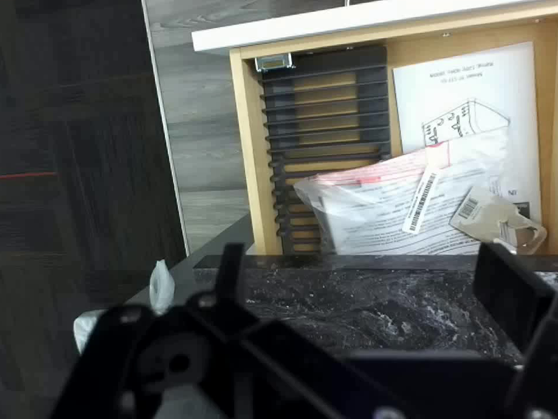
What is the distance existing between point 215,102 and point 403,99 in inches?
37.70

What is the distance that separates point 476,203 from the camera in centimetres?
50.8

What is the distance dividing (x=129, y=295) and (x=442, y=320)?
1.485 metres

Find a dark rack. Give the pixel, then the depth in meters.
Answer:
(369,110), 0.514 meters

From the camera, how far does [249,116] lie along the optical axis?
484 mm

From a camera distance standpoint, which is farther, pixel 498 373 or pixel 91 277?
pixel 91 277

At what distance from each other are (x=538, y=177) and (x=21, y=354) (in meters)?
2.175

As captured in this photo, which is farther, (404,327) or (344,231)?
(344,231)

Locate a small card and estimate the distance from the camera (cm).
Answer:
(470, 217), 51.3 cm

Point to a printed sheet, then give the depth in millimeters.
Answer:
(486, 88), 478 millimeters

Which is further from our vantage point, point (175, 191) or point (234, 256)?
point (175, 191)

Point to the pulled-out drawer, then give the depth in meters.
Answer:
[254, 151], 0.498 meters

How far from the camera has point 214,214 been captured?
147.9 cm

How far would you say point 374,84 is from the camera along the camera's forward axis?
503 millimetres

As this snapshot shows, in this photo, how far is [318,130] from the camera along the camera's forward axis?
0.534m

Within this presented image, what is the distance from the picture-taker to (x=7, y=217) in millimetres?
1740

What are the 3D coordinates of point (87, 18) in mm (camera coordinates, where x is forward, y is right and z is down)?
(1410, -631, -628)

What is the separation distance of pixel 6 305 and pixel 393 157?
1970mm

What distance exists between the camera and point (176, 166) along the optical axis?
1.470 meters

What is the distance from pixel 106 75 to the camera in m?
1.445

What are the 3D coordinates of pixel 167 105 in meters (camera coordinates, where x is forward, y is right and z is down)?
(1.418, -0.372, -0.345)

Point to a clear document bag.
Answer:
[375,217]
